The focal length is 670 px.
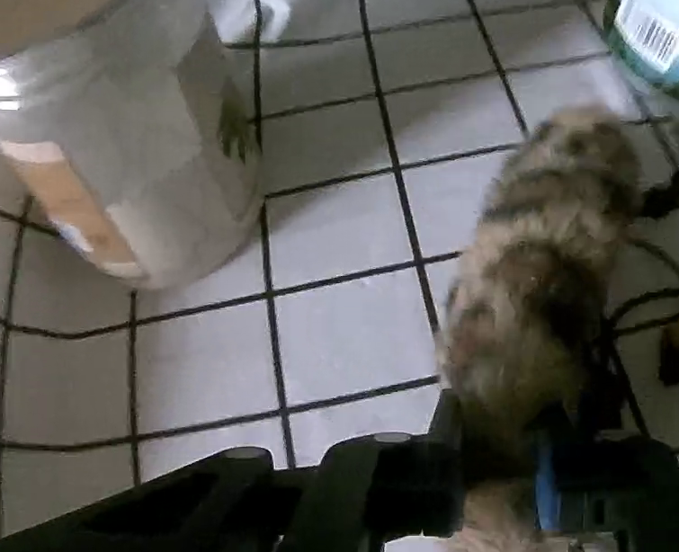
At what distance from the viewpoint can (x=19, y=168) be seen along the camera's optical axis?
0.169 m

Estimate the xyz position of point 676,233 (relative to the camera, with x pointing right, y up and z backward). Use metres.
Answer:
(0.107, 0.013, -0.195)

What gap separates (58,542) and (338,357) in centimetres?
12.7

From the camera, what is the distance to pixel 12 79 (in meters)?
0.140

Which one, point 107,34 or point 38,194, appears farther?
point 38,194

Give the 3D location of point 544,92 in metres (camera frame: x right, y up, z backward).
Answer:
(0.075, 0.069, -0.236)

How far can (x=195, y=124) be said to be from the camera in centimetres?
17.7

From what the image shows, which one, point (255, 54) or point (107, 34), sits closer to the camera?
point (107, 34)

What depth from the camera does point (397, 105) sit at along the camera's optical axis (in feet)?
0.800

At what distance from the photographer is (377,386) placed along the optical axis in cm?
18.7

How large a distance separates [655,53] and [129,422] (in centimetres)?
20.6

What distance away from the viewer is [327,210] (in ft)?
0.732

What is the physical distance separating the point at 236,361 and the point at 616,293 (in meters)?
0.115

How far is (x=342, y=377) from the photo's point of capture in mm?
191

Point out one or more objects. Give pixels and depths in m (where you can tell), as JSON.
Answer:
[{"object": "brown furry tail-like toy", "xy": [544, 263]}, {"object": "white checked cloth", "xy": [347, 316], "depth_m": 0.201}]

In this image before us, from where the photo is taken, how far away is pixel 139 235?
0.626 feet

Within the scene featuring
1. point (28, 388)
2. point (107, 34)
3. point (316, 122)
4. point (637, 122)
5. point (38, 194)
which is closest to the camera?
point (107, 34)

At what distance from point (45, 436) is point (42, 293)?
49mm
